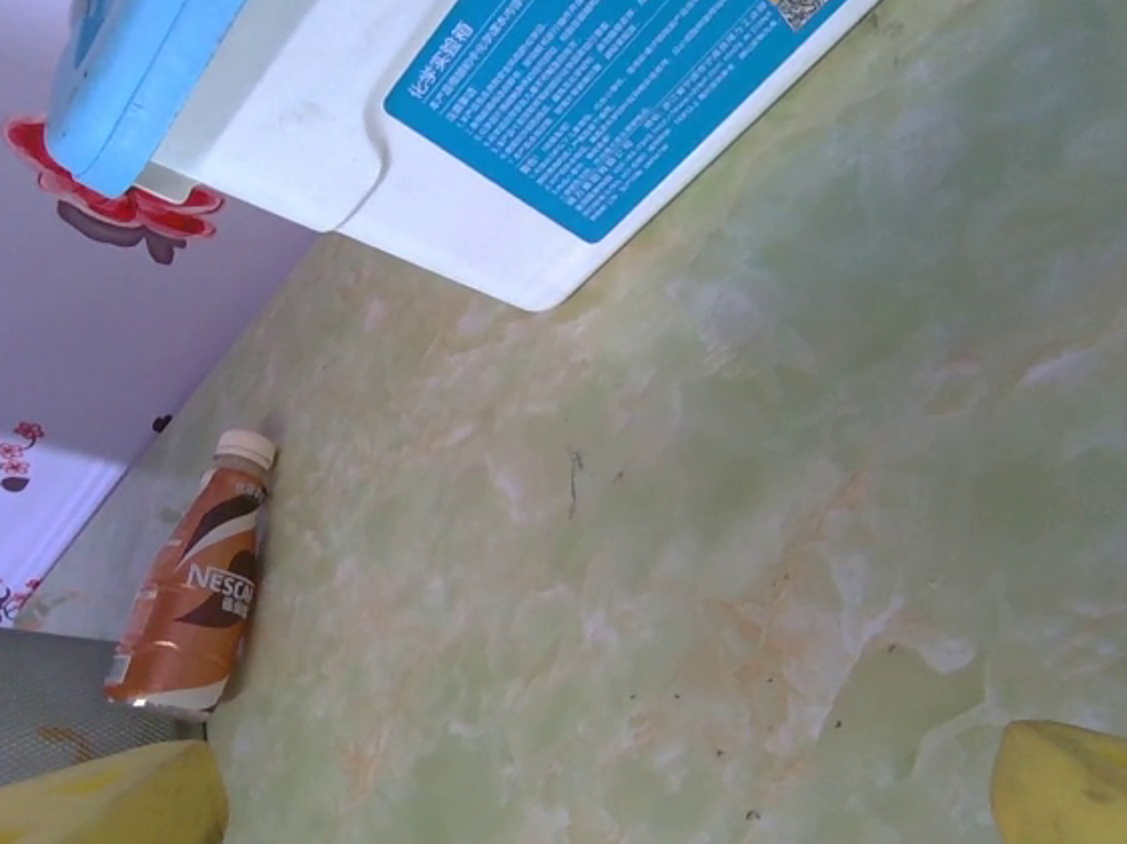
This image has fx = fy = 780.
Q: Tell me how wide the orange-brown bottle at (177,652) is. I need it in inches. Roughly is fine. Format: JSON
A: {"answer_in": 2}
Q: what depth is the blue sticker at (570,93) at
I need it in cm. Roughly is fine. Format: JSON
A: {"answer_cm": 25}
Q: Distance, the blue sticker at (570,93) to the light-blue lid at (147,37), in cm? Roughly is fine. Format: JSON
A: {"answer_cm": 12}
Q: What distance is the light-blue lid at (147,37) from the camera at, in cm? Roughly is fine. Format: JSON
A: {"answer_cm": 18}
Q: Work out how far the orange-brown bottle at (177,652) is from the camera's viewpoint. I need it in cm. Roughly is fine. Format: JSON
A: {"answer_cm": 40}
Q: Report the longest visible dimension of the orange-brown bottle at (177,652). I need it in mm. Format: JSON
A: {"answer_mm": 164}
